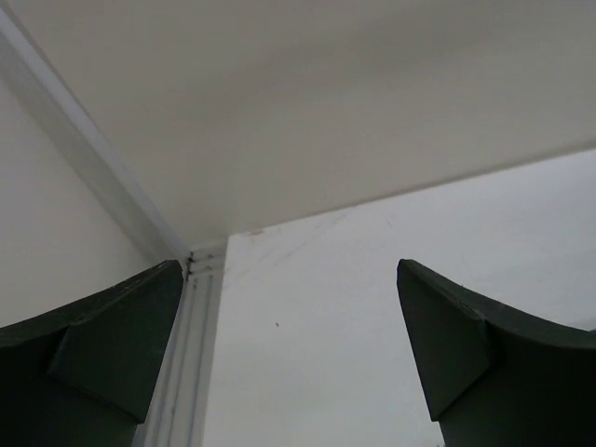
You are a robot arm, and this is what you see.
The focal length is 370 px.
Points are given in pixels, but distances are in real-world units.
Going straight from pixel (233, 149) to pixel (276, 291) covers 23 cm.
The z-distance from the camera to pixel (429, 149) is 59 cm.
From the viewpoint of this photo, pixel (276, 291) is 57 cm away.
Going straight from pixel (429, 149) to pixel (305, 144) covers 20 cm.
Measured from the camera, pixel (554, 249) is 49 cm away.
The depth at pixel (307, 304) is 53 cm.
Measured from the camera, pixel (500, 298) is 46 cm away.
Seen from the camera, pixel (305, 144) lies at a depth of 57 cm.
